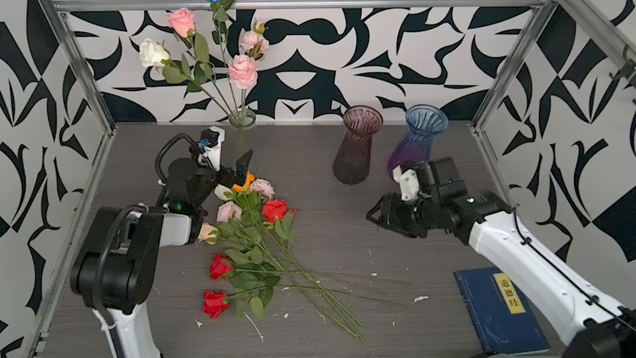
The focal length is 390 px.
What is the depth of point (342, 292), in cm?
89.6
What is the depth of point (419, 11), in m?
1.012
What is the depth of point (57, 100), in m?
1.006
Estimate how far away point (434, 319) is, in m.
0.854
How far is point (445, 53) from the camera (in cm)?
110.6
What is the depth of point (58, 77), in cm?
104.7
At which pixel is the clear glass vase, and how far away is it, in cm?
(241, 118), 99.9 cm
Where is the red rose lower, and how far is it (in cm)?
(214, 303), 83.8 cm
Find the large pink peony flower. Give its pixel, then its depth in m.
(242, 69), 0.881 m
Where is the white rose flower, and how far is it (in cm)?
(152, 53), 76.6 cm
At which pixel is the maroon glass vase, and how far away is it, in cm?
(354, 151), 101.3 cm
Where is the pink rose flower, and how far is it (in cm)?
(183, 20), 84.2 cm
